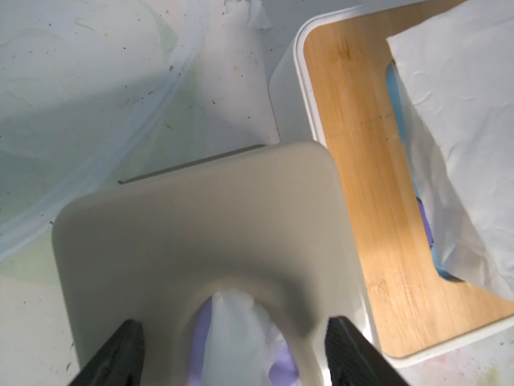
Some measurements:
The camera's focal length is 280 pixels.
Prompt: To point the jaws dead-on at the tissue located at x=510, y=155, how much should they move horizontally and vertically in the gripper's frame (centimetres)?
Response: 10.2 centimetres right; 4.3 centimetres up

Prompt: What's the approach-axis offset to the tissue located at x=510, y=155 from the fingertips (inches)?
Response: ~1.3 inches

